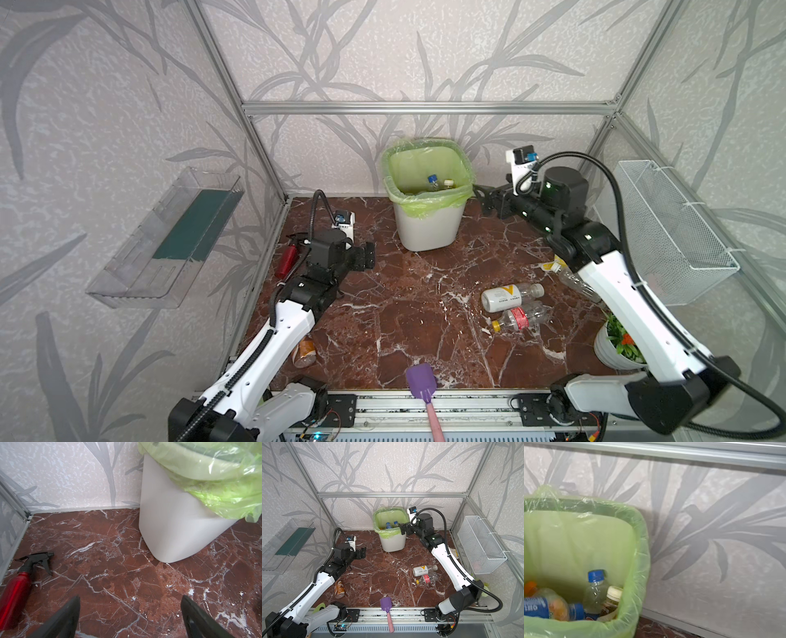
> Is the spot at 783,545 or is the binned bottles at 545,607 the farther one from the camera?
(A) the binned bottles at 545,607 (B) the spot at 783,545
B
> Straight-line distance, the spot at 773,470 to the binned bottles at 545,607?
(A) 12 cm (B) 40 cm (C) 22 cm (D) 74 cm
B
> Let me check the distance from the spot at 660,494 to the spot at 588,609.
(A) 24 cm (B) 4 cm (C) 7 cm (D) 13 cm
A
